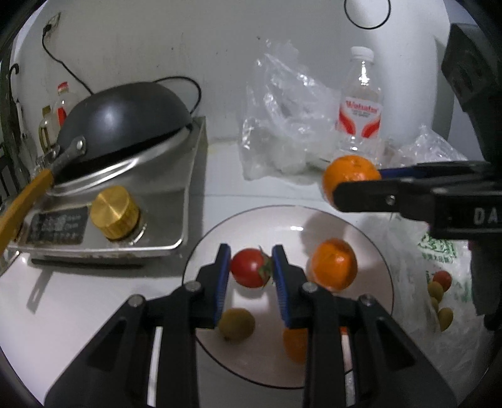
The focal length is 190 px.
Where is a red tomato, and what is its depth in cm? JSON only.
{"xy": [250, 268], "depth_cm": 10.5}
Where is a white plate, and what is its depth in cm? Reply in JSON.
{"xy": [370, 247], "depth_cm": 15.7}
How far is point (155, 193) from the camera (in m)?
0.156
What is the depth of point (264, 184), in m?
0.315
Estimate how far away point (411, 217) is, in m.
0.067
